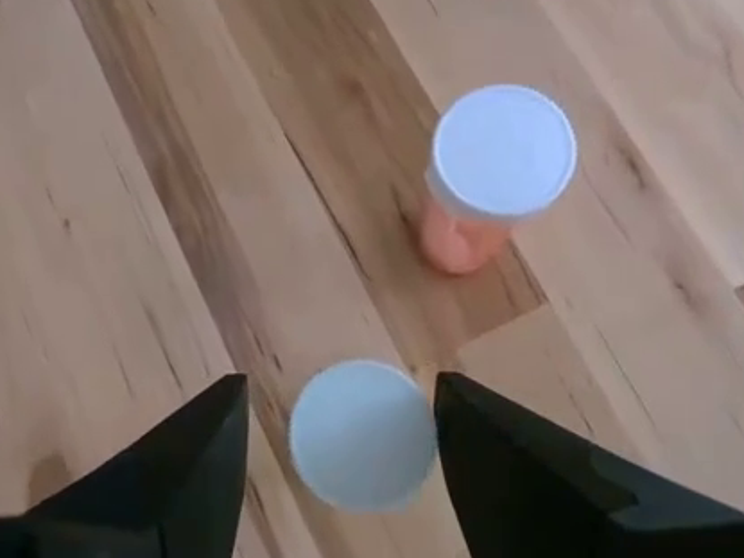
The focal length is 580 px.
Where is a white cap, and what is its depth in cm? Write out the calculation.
Location: (504, 151)
Opposite edges: (433, 146), (574, 158)
Apparent size = √((574 − 433)² + (158 − 146)²) = 142 px
Physical size ≈ 2.5 cm
Depth = focal length × physical size ÷ apparent size = 580 × 2.5 ÷ 142 = 10.2 cm
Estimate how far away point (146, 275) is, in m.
0.174
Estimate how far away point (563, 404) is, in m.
0.152
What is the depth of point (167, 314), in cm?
17.1
